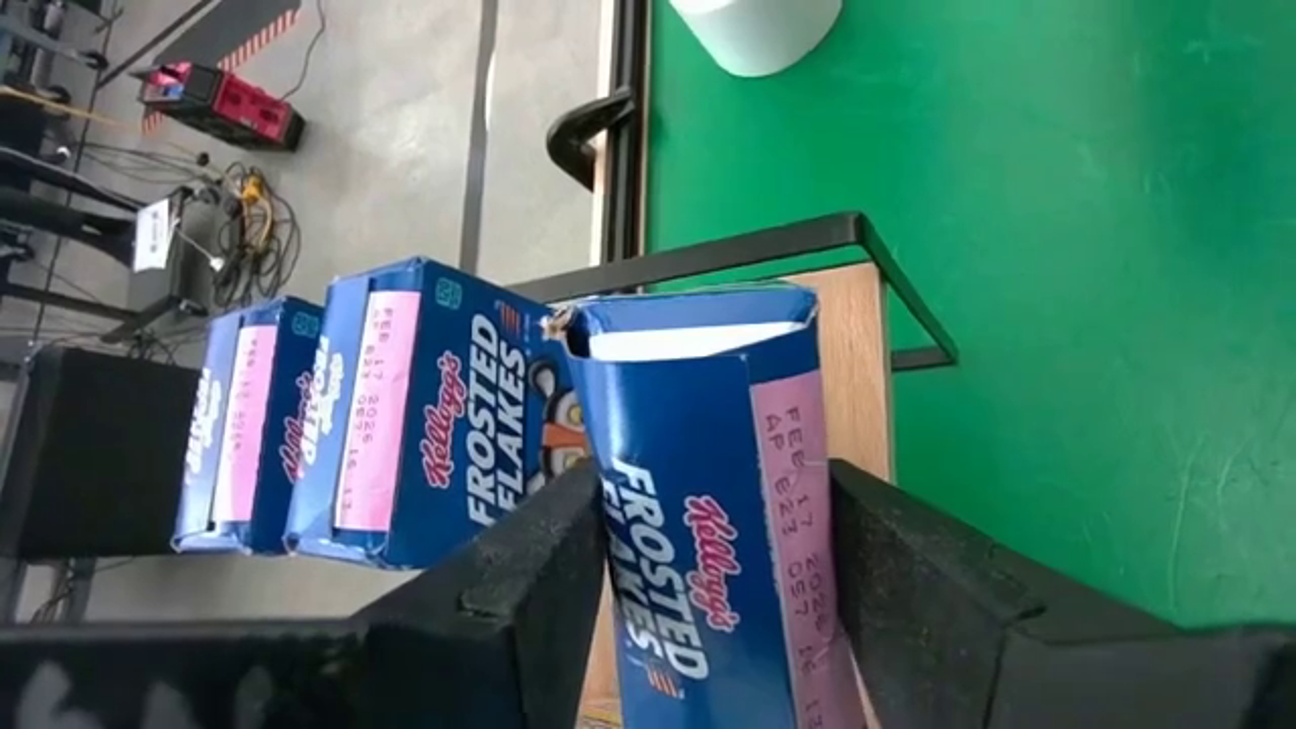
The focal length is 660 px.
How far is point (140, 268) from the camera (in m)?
2.760
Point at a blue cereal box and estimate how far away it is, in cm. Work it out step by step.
Position in the image: (254, 385)
Edge pixels: (229, 549), (268, 301)
Span in the image = sqrt((268 - 229)^2 + (549 - 301)^2) = 251 px
Actual span ≈ 6.9 cm
Distance from the camera = focal length * actual span / span in the image = 660 * 6.9 / 251 = 18.1 cm
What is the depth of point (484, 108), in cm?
195.9
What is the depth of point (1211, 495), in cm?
27.3
